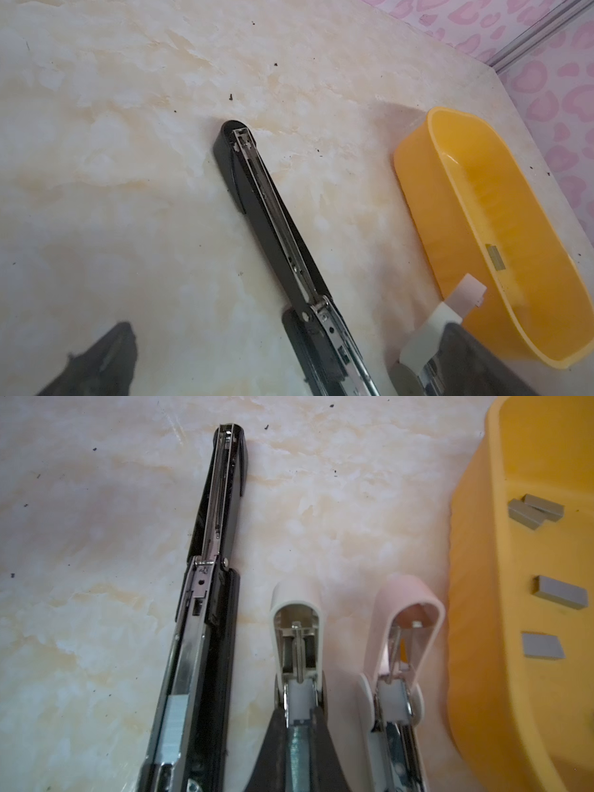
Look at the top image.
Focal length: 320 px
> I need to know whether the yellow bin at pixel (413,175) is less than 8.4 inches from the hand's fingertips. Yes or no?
No
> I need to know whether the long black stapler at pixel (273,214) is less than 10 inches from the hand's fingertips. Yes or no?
Yes
